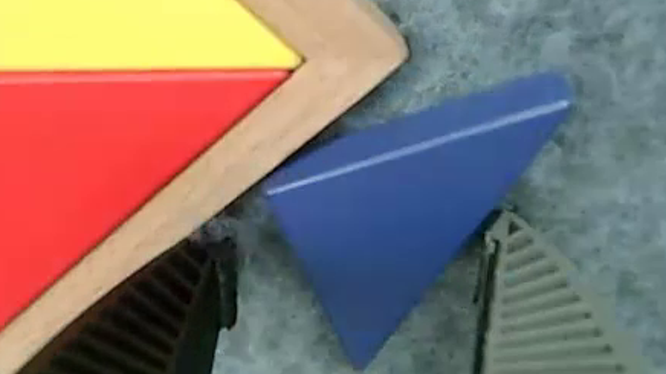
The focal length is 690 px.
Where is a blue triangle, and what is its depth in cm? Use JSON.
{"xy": [376, 208], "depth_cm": 10.5}
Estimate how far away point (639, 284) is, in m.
0.128
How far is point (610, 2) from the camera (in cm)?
9.6
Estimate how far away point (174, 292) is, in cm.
10.8
